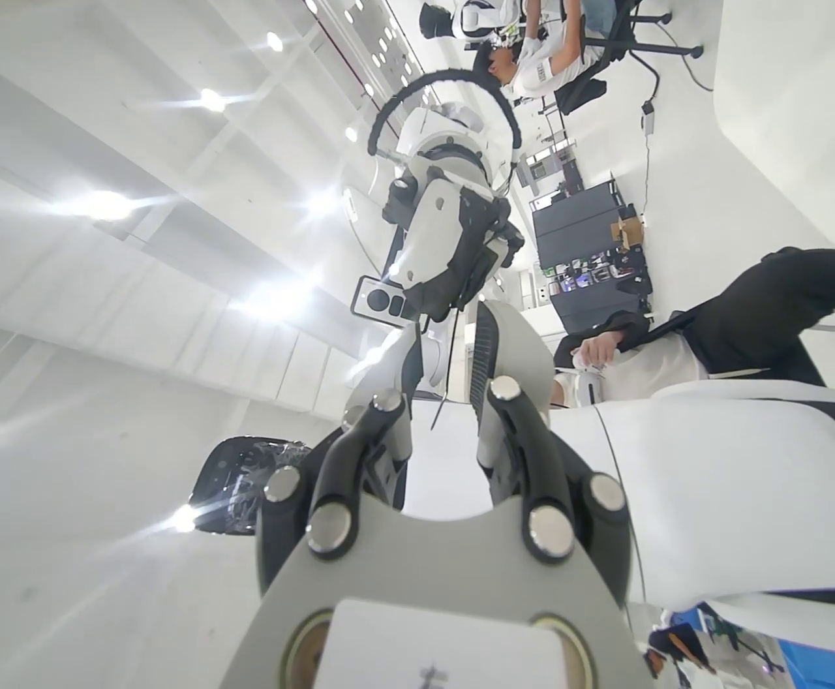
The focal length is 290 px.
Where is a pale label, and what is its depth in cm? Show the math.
Position in the image: (429, 652)
Opposite edges: (325, 644), (563, 644)
Size in pixels = 563 − 325 = 238 px
Real size ≈ 3.7 cm
Distance from the camera = focal length × real size / size in pixels = 290 × 3.7 / 238 = 4.5 cm
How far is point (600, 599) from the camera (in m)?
0.05
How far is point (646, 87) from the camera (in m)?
2.60
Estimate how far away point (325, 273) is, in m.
4.92
